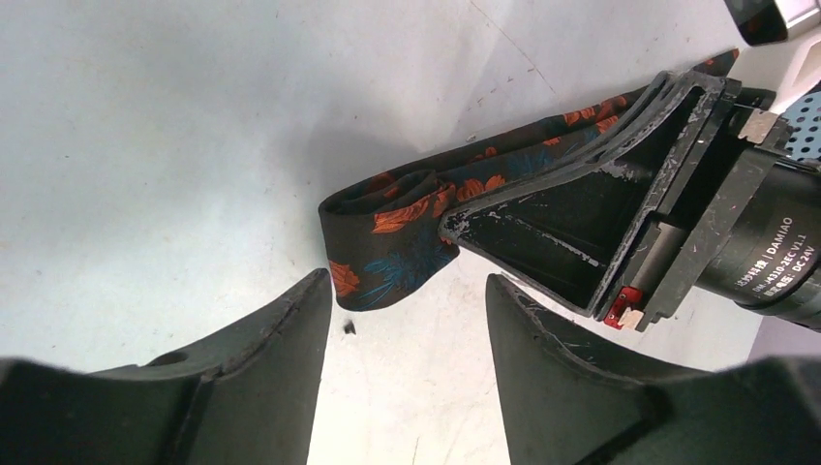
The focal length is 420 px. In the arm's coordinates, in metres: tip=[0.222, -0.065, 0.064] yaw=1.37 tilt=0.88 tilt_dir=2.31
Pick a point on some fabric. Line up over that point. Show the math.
Fabric: pixel (380, 215)
Going straight down, the gripper lands at: (369, 265)
Error right in the picture ≈ 0.005 m
Error up in the picture ≈ 0.020 m
Picture right, in the arm's axes = (cos(yaw), sin(yaw)) = (cos(1.37), sin(1.37)) = (0.199, 0.980)
Picture up, in the arm's axes = (-sin(yaw), cos(yaw)) = (-0.980, 0.199)
Move = error right × picture right + error up × picture up = 0.005 × (0.199, 0.980) + 0.020 × (-0.980, 0.199) = (-0.019, 0.009) m
Goal = tip + move = (0.222, -0.065) + (-0.019, 0.009) = (0.203, -0.056) m
Length of the move = √((-0.019)² + 0.009²) = 0.021 m
Lined up before the move (within 0.02 m)? 0.021 ≥ 0.02, so no
